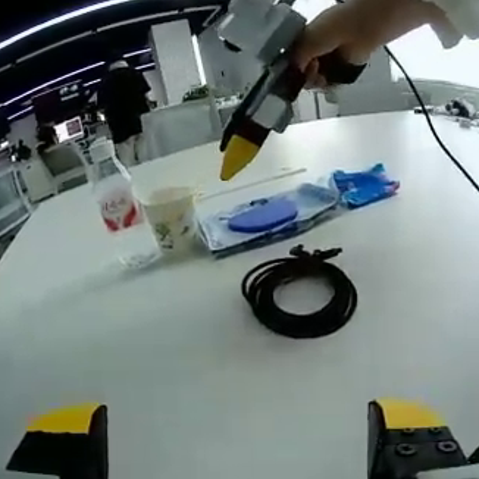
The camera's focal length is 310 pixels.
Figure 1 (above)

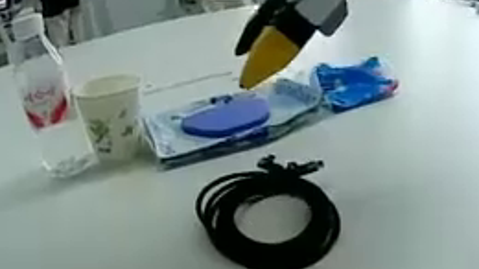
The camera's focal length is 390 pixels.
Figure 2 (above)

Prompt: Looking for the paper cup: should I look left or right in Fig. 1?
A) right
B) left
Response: B

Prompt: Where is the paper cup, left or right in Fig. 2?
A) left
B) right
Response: A

